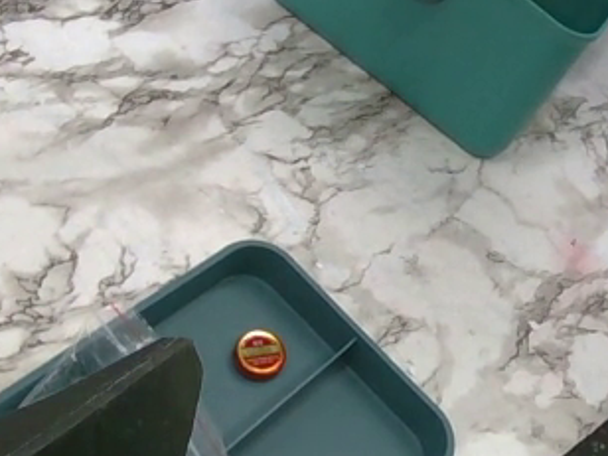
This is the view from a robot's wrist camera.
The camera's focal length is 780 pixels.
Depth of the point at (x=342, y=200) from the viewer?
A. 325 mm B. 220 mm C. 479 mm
C. 479 mm
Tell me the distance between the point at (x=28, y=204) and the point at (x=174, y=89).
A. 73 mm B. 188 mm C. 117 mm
C. 117 mm
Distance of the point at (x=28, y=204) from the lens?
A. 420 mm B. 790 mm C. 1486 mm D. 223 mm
A. 420 mm
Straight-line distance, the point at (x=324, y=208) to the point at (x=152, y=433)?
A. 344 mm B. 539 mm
A. 344 mm
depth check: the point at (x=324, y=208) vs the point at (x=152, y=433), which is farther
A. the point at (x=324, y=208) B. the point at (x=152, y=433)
A. the point at (x=324, y=208)
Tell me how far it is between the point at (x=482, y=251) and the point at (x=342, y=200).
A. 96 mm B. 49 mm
A. 96 mm
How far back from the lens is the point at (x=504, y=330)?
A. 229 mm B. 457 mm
B. 457 mm
